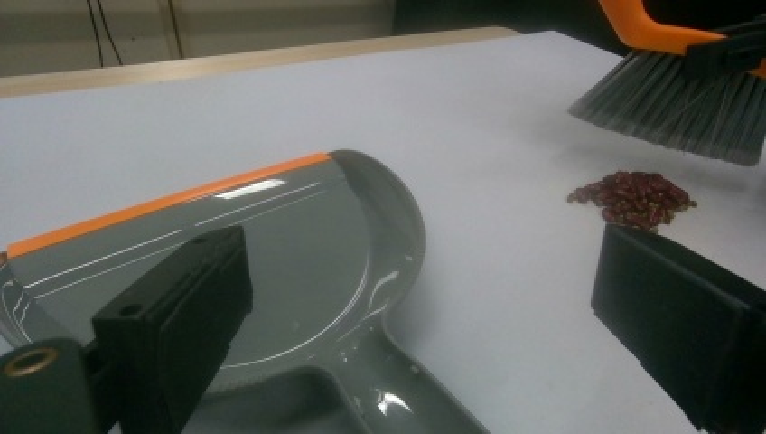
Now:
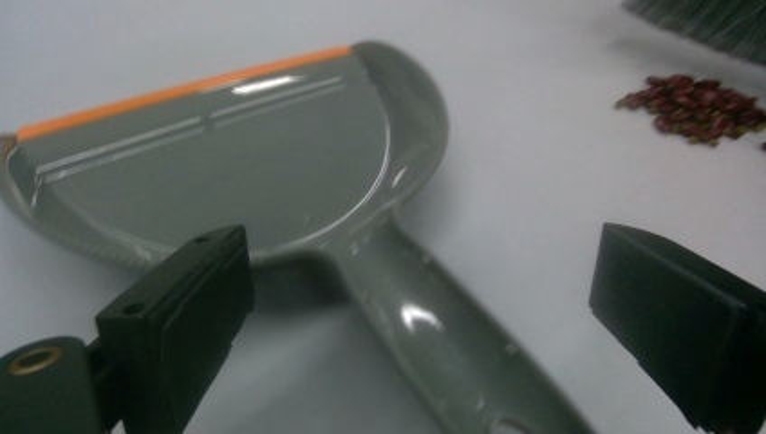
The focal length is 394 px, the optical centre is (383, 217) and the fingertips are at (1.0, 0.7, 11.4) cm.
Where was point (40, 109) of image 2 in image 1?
[30, 223]
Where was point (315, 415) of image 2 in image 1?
out of view
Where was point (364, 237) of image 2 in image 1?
[352, 344]
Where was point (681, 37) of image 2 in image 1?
[625, 136]
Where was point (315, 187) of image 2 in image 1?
[302, 294]
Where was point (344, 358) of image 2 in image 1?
out of view
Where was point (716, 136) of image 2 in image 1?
[654, 224]
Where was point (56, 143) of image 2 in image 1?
[46, 259]
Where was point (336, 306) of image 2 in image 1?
[328, 415]
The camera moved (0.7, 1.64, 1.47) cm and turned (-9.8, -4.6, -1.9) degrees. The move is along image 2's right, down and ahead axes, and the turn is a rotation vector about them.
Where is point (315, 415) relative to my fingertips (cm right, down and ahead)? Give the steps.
Same point in image 1: out of view, so can't triangulate
Depth ≈ 12.1 cm
Right of the camera = (x - centre x) × depth / focal length = (315 - 383) × 12.1 / 394 = -2.1 cm
Down from the camera = (y - centre y) × depth / focal length = (415 - 217) × 12.1 / 394 = 6.1 cm
Offset = (right, down, depth) - fingertips = (-2.1, 6.1, 12.1) - (1.0, 0.7, 11.4) = (-3.1, 5.4, 0.7) cm
If I closed now, would that point be between the fingertips? no
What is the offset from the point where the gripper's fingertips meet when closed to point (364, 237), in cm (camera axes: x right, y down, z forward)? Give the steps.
Same point in image 1: (352, 344)
Lens distortion: small
With the camera's turn undone = (352, 344) rotated by (9.8, 4.6, 1.9) degrees = (381, 272)
Shift in y = 272 - 237 = 35 px
Pixels from centre = 272 - 217 = 55 px
Depth = (focal length × move down - pixels from centre × move ahead) / shift = (394 × 1.64 - 55 × 1.47) / 35 = (646.16 - 80.85) / 35 = 565.31 / 35 = 16.2 cm
Right of the camera = (x - centre x) × depth / focal length = (364 - 383) × 16.2 / 394 = -0.8 cm
Down from the camera = (y - centre y) × depth / focal length = (237 - 217) × 16.2 / 394 = 0.8 cm
Offset = (right, down, depth) - fingertips = (-0.8, 0.8, 16.2) - (1.0, 0.7, 11.4) = (-1.8, 0.1, 4.8) cm
If I closed now, would that point be between the fingertips? no
